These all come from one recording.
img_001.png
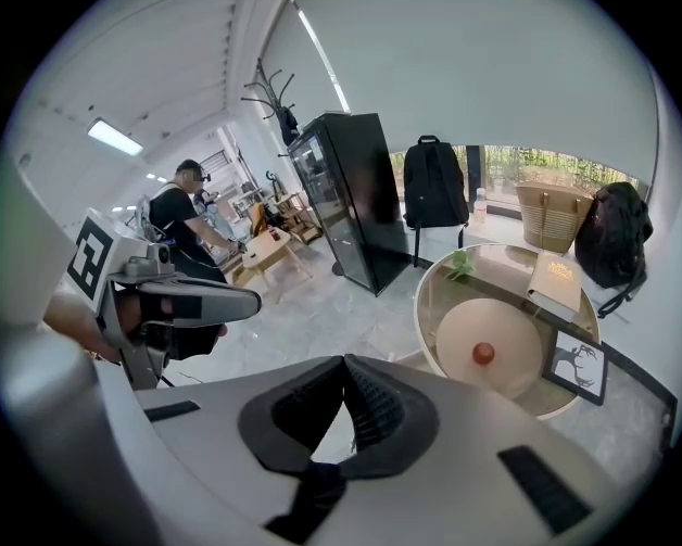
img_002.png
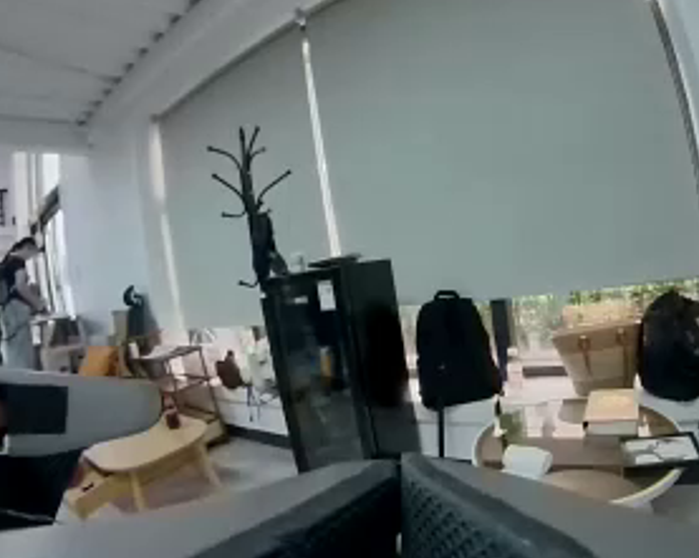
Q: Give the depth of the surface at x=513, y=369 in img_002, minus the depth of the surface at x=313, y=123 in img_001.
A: 99.9 centimeters
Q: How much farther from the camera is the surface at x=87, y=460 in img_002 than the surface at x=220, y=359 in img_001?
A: 23.5 centimeters
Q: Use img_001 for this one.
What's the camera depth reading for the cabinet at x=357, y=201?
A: roughly 82.6 centimeters
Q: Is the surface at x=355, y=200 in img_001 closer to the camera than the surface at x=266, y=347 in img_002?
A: yep
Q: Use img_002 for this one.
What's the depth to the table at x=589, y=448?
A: roughly 91.2 centimeters
